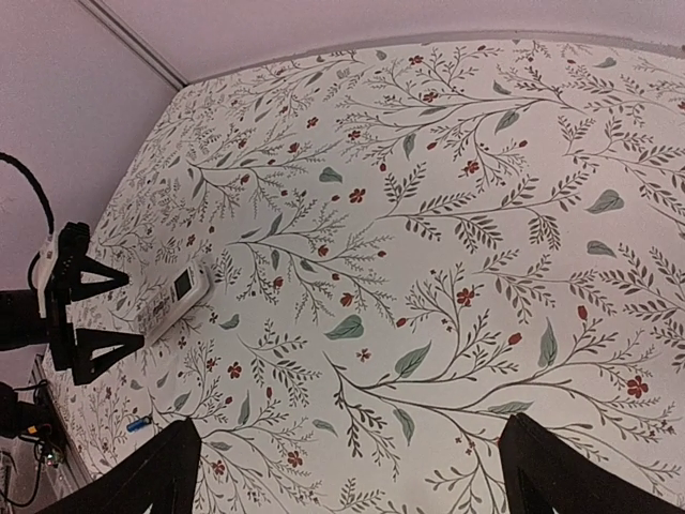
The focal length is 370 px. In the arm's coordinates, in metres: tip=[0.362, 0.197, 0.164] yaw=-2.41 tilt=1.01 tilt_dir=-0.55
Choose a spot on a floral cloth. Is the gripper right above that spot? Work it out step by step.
Floral cloth: pixel (436, 232)
Spot straight below the gripper: (445, 437)
Offset right in the image ≈ 0.012 m (measured parallel to the ground, though from here the point appears left of the landing spot)
Offset up in the image ≈ 0.154 m
Image right, in the arm's axes = (cos(yaw), sin(yaw)) = (cos(-2.41), sin(-2.41)) = (-0.744, -0.668)
Image up, in the arm's axes = (-sin(yaw), cos(yaw)) = (0.668, -0.744)
Move = offset right · image right + offset up · image up = 0.012 · (-0.744, -0.668) + 0.154 · (0.668, -0.744) = (0.094, -0.123) m
Goal = tip + move = (0.362, 0.197) + (0.094, -0.123) = (0.456, 0.074) m
Distance to move = √(0.094² + (-0.123)²) = 0.155 m
Lined up (within 0.02 m)? 0.155 ≥ 0.02, so no
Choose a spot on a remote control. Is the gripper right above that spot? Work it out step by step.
Remote control: pixel (188, 286)
Spot straight below the gripper: (445, 437)
Offset right in the image ≈ -0.254 m
Offset up in the image ≈ 0.159 m
Image right, in the arm's axes = (cos(yaw), sin(yaw)) = (cos(-2.41), sin(-2.41)) = (-0.744, -0.668)
Image up, in the arm's axes = (-sin(yaw), cos(yaw)) = (0.668, -0.744)
Move = offset right · image right + offset up · image up = -0.254 · (-0.744, -0.668) + 0.159 · (0.668, -0.744) = (0.295, 0.051) m
Goal = tip + move = (0.362, 0.197) + (0.295, 0.051) = (0.657, 0.248) m
Distance to move = √(0.295² + 0.051²) = 0.299 m
Lined up (within 0.02 m)? 0.299 ≥ 0.02, so no
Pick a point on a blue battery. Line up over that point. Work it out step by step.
Blue battery: pixel (146, 420)
Spot straight below the gripper: (445, 437)
Offset right in the image ≈ -0.329 m
Offset up in the image ≈ 0.012 m
Image right, in the arm's axes = (cos(yaw), sin(yaw)) = (cos(-2.41), sin(-2.41)) = (-0.744, -0.668)
Image up, in the arm's axes = (-sin(yaw), cos(yaw)) = (0.668, -0.744)
Move = offset right · image right + offset up · image up = -0.329 · (-0.744, -0.668) + 0.012 · (0.668, -0.744) = (0.253, 0.211) m
Goal = tip + move = (0.362, 0.197) + (0.253, 0.211) = (0.615, 0.408) m
Distance to move = √(0.253² + 0.211²) = 0.329 m
Lined up already (within 0.02 m)? 0.329 ≥ 0.02, so no
